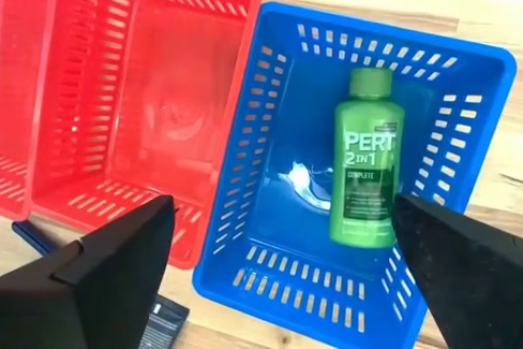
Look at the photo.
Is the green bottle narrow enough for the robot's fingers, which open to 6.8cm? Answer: Yes
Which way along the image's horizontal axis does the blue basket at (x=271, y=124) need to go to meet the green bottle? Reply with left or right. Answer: Right
